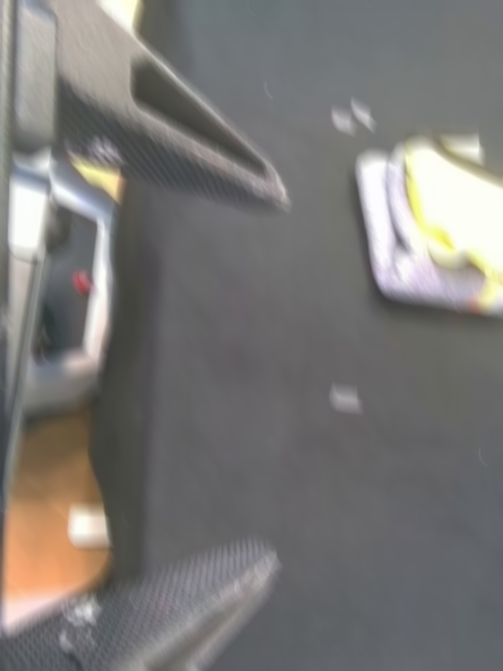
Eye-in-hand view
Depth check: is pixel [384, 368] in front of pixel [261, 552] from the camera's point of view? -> No.
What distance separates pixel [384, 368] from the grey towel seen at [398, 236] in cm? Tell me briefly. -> Somewhere around 13.5cm.
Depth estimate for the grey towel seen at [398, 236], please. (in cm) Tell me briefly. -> Close to 46.4cm.
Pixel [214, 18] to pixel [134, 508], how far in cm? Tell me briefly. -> Somewhere around 48.5cm.
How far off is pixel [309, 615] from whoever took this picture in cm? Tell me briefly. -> Estimated at 34.8cm.
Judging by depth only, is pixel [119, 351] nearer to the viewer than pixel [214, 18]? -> Yes.
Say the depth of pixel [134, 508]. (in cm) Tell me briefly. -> Looks like 31.7cm.
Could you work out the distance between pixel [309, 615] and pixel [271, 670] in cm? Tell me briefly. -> 4.6cm
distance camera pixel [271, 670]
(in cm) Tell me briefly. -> Close to 32.5cm.
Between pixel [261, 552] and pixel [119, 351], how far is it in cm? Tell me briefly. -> About 25.8cm, straight-line.
